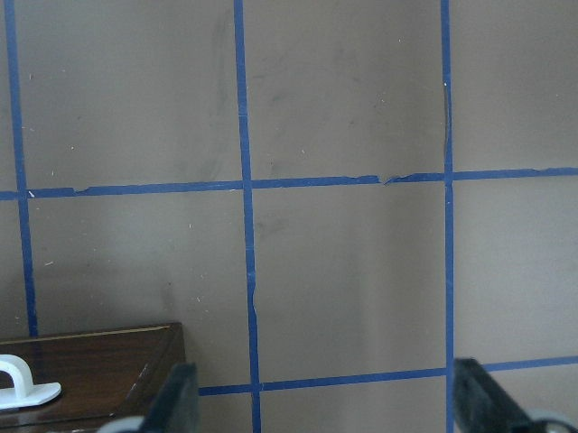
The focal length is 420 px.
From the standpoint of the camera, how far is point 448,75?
1.598ft

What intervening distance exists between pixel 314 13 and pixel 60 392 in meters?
0.445

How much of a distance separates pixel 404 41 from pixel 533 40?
157 mm

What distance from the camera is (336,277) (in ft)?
1.621

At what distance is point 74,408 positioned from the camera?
30.9cm

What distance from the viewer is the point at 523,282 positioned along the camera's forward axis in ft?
1.692

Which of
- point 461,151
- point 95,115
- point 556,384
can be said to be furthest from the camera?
point 556,384

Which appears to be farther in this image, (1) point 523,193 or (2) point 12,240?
(1) point 523,193

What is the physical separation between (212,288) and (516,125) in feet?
1.333

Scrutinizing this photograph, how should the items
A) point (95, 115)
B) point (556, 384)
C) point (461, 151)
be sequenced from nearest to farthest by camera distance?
point (95, 115)
point (461, 151)
point (556, 384)

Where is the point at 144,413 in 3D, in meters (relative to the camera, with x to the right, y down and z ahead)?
(-0.111, 0.149, 0.318)

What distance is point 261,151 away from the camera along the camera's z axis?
475 millimetres

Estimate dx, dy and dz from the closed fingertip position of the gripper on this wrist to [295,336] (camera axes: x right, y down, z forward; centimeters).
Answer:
(-0.6, 8.1, 33.5)

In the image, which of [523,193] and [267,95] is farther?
[523,193]

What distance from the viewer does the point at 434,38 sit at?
1.582 feet

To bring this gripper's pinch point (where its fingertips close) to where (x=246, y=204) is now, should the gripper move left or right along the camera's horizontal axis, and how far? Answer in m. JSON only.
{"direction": "left", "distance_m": 0.062}

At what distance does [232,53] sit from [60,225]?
0.269 meters

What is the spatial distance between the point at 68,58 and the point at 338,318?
41.8 centimetres

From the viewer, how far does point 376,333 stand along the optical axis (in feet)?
1.652

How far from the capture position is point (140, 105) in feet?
1.507

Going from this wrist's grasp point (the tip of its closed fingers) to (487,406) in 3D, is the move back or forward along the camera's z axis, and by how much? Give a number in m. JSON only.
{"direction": "back", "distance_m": 0.042}

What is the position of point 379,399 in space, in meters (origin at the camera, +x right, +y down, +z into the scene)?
(0.109, 0.221, 0.510)

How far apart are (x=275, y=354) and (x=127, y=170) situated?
0.884 feet

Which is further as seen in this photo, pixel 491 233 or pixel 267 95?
pixel 491 233

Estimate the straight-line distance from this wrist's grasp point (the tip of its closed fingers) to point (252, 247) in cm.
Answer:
32.8

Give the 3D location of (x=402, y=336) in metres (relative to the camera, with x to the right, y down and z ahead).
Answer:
(0.136, 0.144, 0.507)

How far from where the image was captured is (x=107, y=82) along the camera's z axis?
0.454m
